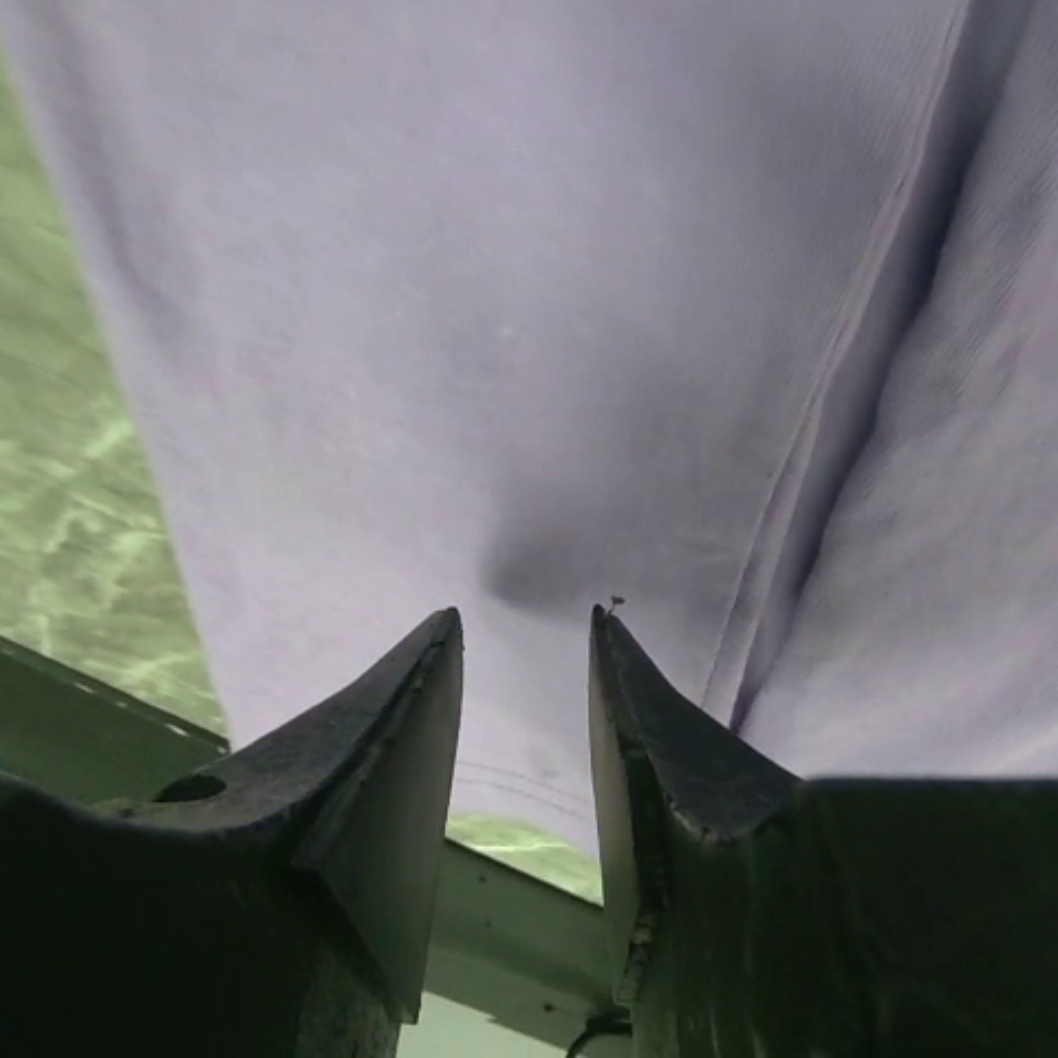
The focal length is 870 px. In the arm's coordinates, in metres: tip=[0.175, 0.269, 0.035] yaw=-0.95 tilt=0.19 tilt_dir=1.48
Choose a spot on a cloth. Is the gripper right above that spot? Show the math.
Cloth: pixel (792, 325)
Where the gripper would land: (543, 544)
Offset right in the image ≈ 0.037 m
Offset up in the image ≈ 0.051 m
Image right, in the arm's axes = (cos(yaw), sin(yaw)) = (cos(-0.95), sin(-0.95)) = (0.582, -0.813)
Image up, in the arm's axes = (-sin(yaw), cos(yaw)) = (0.813, 0.582)
Move = offset right * image right + offset up * image up = 0.037 * (0.582, -0.813) + 0.051 * (0.813, 0.582) = (0.063, 0.000) m
New position = tip + move = (0.175, 0.269) + (0.063, 0.000) = (0.238, 0.269) m
Length of the move = sqrt(0.063^2 + 0.000^2) = 0.063 m
Lined up (within 0.02 m)? 0.063 >= 0.02, so no
